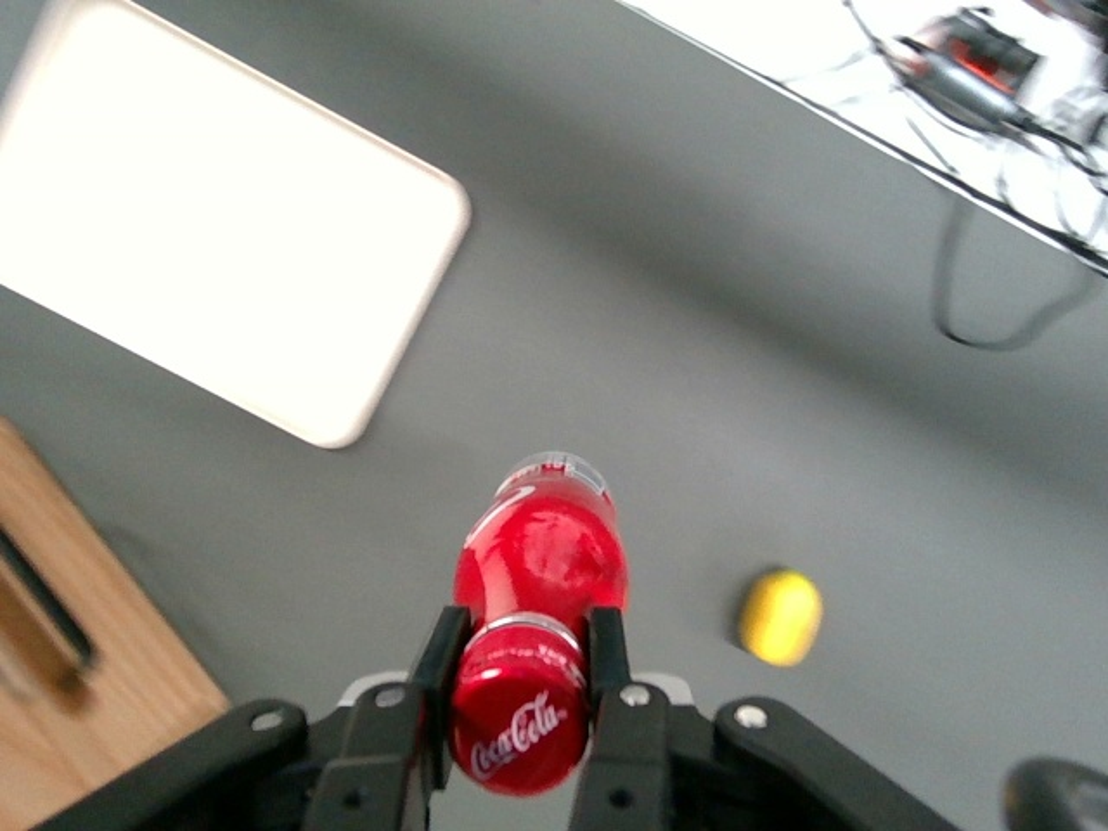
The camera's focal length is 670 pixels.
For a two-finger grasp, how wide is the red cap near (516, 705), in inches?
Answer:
About 0.9 inches across.
